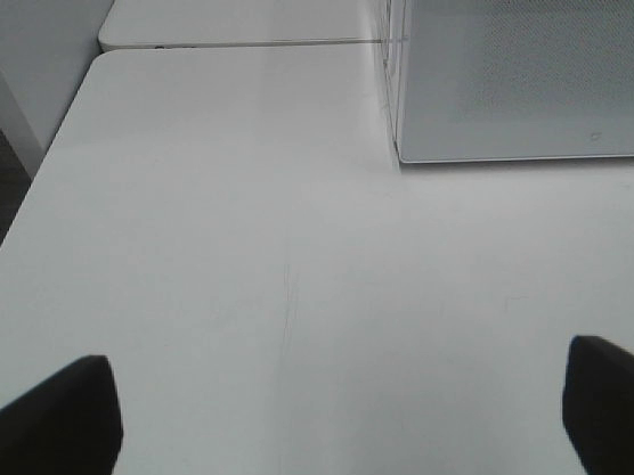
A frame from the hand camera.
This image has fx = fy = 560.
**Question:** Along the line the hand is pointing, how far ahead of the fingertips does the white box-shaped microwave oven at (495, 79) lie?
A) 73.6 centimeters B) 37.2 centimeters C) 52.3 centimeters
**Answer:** B

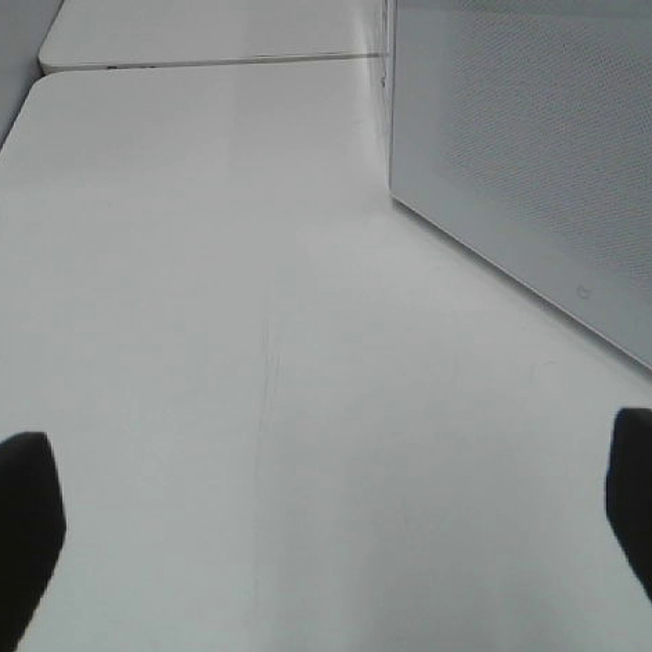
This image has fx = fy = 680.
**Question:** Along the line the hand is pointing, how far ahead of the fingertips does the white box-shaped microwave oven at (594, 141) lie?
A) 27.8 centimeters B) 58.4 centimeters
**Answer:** A

